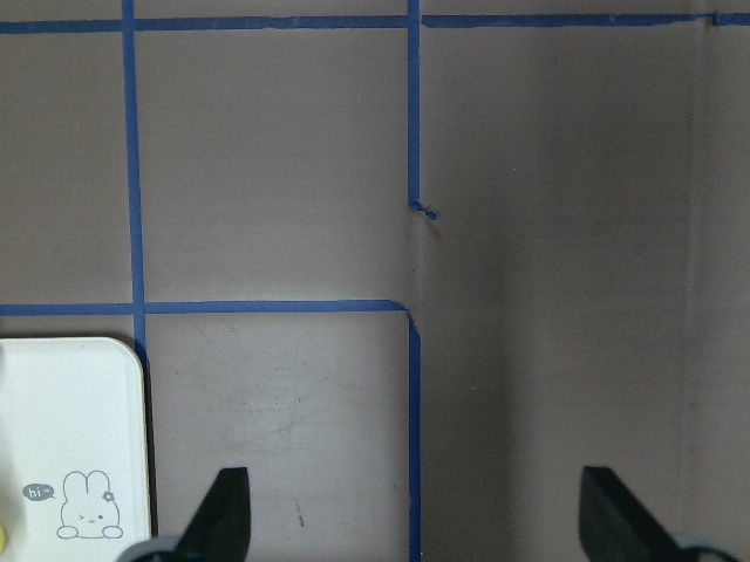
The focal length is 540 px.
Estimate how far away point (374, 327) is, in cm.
47.5
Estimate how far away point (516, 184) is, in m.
0.47
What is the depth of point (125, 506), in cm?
48.4
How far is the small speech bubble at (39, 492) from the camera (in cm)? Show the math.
Actual size ≈ 2.8 cm
Edge pixels: (22, 492), (53, 492)
Size in pixels = 53 − 22 = 31 px
Distance = focal length × actual size / size in pixels = 540 × 2.8 / 31 = 48.8 cm
